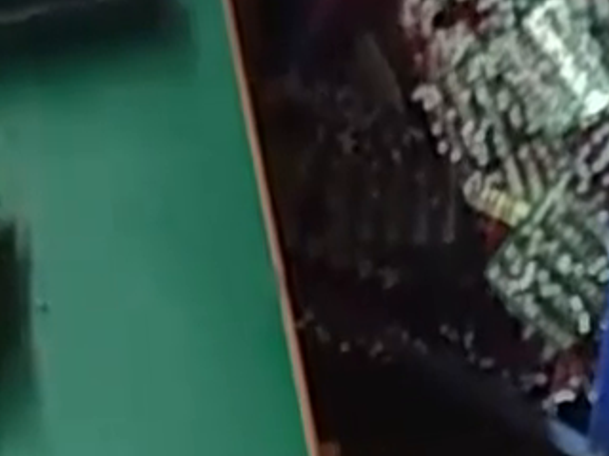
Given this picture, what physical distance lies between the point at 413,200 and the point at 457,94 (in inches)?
3.01

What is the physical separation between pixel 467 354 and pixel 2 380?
1.593ft

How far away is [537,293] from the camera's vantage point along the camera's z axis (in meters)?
0.869

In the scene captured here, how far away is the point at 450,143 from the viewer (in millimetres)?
916

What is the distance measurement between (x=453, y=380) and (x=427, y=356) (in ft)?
0.075

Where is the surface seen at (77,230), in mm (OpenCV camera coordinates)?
(-81, 1, 491)

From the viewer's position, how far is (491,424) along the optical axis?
2.935 ft

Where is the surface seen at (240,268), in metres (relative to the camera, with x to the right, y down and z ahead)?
(-0.024, 0.015, 0.512)

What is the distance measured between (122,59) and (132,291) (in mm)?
100

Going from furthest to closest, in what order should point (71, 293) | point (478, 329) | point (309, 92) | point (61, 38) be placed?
1. point (309, 92)
2. point (478, 329)
3. point (61, 38)
4. point (71, 293)

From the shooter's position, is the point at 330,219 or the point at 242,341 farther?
the point at 330,219

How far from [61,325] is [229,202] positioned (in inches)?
3.70

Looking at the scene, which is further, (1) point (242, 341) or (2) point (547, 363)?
(2) point (547, 363)

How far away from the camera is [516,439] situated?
2.915ft

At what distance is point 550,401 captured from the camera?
2.965 ft

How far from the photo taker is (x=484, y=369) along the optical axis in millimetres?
903

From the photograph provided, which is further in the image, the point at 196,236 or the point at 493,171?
the point at 493,171

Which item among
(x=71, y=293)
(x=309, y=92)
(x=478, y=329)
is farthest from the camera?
(x=309, y=92)

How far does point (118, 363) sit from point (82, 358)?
0.51 inches

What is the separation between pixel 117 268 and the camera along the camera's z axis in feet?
1.607

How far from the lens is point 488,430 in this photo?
89.2 centimetres

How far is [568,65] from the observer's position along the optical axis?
900 millimetres

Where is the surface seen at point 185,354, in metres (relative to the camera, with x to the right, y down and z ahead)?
(-0.042, 0.044, 0.486)
